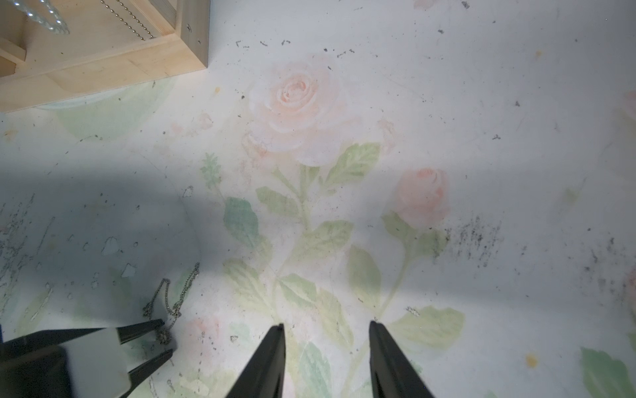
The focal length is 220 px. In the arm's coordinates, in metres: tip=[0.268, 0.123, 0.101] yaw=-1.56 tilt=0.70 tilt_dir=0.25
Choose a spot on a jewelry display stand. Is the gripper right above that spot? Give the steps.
Jewelry display stand: pixel (155, 22)
Spot straight below the gripper: (344, 297)
Error right in the picture ≈ -0.170 m
Error up in the picture ≈ 0.232 m
Picture right, in the arm's axes = (cos(yaw), sin(yaw)) = (cos(-1.56), sin(-1.56)) = (0.011, -1.000)
Picture up, in the arm's axes = (-sin(yaw), cos(yaw)) = (1.000, 0.011)
Move = error right × picture right + error up × picture up = -0.170 × (0.011, -1.000) + 0.232 × (1.000, 0.011) = (0.230, 0.173) m
Target = tip + move = (0.268, 0.123) + (0.230, 0.173) = (0.498, 0.296) m
Length of the move = √(0.230² + 0.173²) = 0.288 m
Lined up (within 0.02 m)? 0.288 ≥ 0.02, so no
